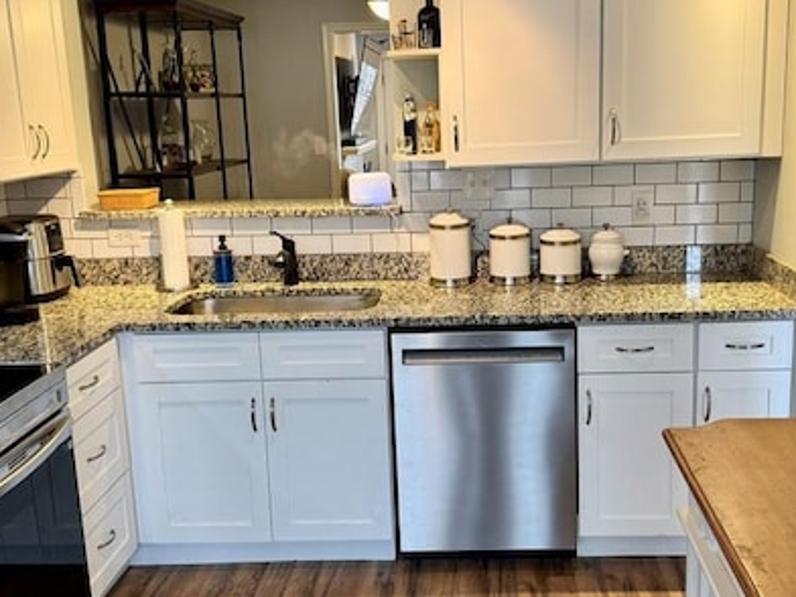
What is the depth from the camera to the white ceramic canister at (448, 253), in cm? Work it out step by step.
Opposite edges: (449, 211), (450, 285)
Actual span across the line of sight ~ 27.7 cm
Span in pixels = sqrt((450 - 449)**2 + (285 - 211)**2) = 74 px
Focal length ~ 860 px
Depth = focal length * actual span / span in pixels = 860 * 27.7 / 74 = 321.9 cm
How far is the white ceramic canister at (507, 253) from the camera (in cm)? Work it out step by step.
Opposite edges: (510, 221), (510, 284)
Actual span across the line of sight ~ 23.6 cm
Span in pixels = 284 - 221 = 63 px
Depth = focal length * actual span / span in pixels = 860 * 23.6 / 63 = 322.2 cm
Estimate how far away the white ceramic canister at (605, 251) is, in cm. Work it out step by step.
Opposite edges: (607, 224), (607, 279)
Actual span across the line of sight ~ 20.7 cm
Span in pixels = 279 - 224 = 55 px
Depth = focal length * actual span / span in pixels = 860 * 20.7 / 55 = 323.7 cm
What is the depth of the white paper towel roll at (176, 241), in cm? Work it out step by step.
Opposite edges: (169, 202), (176, 292)
Actual span across the line of sight ~ 34.4 cm
Span in pixels = sqrt((176 - 169)**2 + (292 - 202)**2) = 90 px
Depth = focal length * actual span / span in pixels = 860 * 34.4 / 90 = 328.7 cm
